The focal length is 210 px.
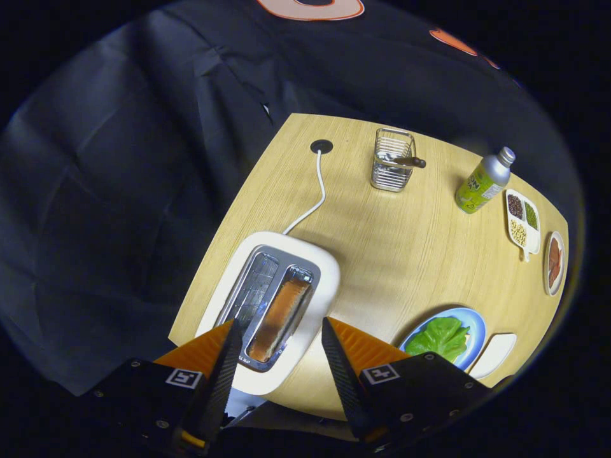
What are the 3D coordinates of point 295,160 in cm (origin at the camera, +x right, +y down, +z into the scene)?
(-2.1, -19.9, 50.4)

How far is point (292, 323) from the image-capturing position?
19.8cm

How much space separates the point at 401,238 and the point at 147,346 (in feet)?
3.244

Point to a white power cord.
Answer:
(323, 198)

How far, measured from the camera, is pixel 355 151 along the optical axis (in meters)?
0.479

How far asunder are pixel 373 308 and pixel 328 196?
27.3cm

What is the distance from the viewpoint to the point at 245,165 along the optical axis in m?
0.908

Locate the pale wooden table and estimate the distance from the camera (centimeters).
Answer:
(407,254), 36.0 centimeters

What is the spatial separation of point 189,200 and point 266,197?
1.445ft

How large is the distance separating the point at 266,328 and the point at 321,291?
0.246ft

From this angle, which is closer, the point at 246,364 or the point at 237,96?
the point at 246,364

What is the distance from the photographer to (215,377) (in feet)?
0.210

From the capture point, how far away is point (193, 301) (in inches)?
16.05

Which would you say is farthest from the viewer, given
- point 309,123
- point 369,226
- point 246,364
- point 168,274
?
point 168,274

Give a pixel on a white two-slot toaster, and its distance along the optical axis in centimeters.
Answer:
[326, 274], 21.4 centimeters

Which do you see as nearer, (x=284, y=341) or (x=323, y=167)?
(x=284, y=341)

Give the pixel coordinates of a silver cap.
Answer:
[507,156]

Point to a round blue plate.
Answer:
(476, 326)

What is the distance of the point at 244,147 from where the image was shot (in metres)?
0.858

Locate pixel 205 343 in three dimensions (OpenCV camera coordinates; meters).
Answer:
(-0.058, 0.080, 0.097)

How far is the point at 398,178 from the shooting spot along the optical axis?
36.2 cm

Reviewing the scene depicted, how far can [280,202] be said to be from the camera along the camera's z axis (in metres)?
0.462
